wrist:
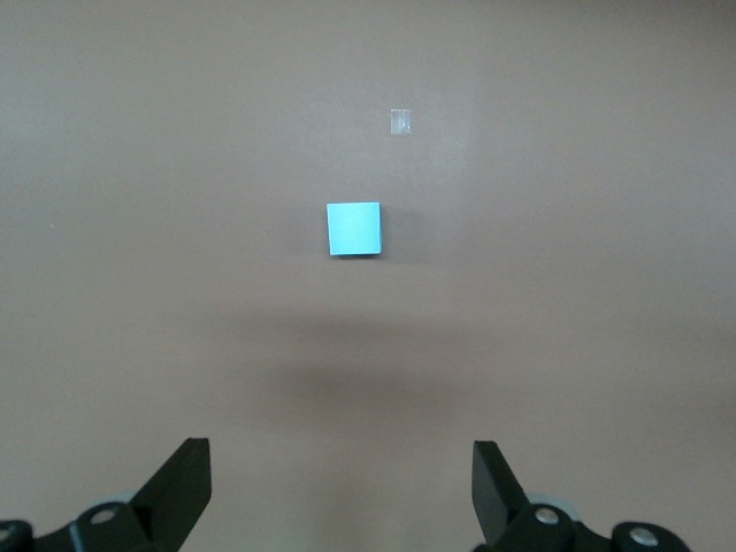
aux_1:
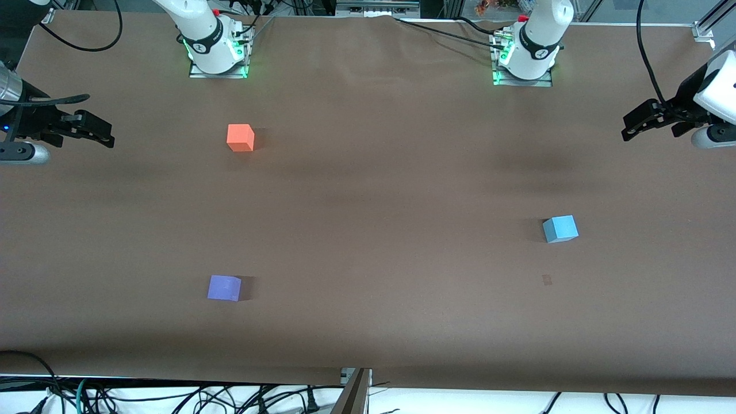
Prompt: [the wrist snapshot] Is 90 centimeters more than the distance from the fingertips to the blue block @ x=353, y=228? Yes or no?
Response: Yes

